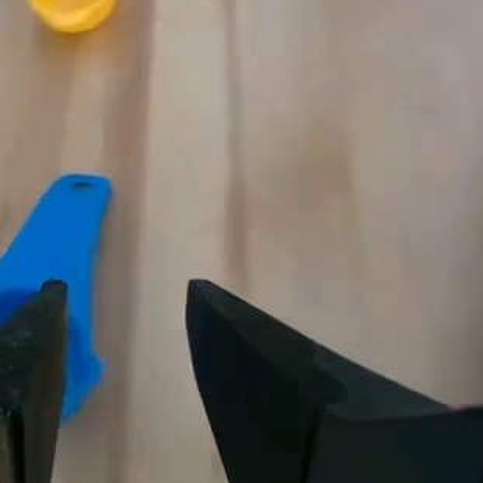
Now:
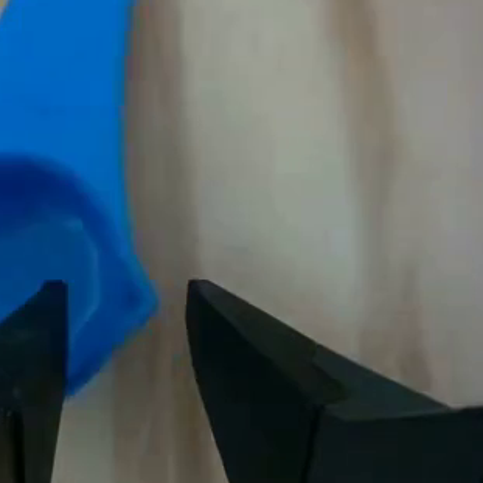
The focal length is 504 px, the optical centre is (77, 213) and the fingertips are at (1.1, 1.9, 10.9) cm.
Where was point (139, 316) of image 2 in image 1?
[89, 385]
